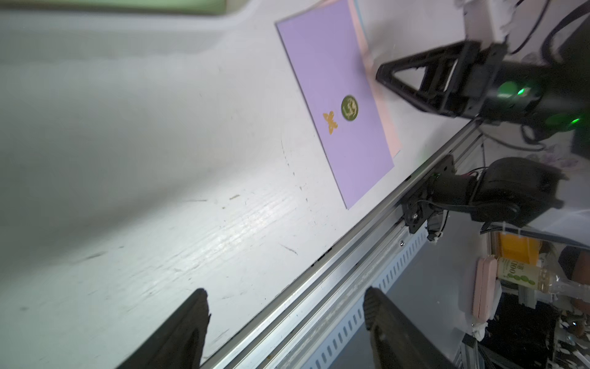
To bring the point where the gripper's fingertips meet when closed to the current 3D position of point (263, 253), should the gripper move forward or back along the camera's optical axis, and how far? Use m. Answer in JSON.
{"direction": "forward", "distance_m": 0.121}

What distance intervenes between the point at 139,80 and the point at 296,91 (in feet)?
0.460

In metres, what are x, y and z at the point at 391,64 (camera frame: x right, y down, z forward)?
(0.118, -0.130, 0.245)

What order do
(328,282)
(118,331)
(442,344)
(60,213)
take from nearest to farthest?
(60,213), (118,331), (328,282), (442,344)

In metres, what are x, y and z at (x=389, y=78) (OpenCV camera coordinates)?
(0.117, -0.117, 0.249)

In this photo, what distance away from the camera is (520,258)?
0.626 meters

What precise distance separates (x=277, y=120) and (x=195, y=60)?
85 mm

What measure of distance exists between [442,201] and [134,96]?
1.453ft

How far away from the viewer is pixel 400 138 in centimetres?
34.4

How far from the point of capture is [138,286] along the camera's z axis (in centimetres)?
16.0

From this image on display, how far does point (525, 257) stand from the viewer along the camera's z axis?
61.8cm

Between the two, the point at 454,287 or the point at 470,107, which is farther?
the point at 454,287

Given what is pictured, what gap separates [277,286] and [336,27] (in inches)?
11.54

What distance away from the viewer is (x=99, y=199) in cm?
14.4

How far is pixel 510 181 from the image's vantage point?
291 mm

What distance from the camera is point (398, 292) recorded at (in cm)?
36.7

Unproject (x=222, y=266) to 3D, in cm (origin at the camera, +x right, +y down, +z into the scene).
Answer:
(-6.5, 7.4, 19.3)

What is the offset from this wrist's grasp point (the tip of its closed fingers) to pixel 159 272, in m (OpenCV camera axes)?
(-0.106, 0.018, 0.071)

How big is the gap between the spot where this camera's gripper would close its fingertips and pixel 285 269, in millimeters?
145

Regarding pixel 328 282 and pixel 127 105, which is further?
pixel 328 282

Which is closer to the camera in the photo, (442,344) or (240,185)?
(240,185)

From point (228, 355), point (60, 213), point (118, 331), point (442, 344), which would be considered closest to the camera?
point (60, 213)

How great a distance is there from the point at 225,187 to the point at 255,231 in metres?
0.053

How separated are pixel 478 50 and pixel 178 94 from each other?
28.2 centimetres

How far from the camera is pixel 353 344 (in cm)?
30.6

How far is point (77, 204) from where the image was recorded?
13.8cm

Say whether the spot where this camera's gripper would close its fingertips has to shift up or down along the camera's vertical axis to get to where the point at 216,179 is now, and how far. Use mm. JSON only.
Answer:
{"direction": "up", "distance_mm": 52}
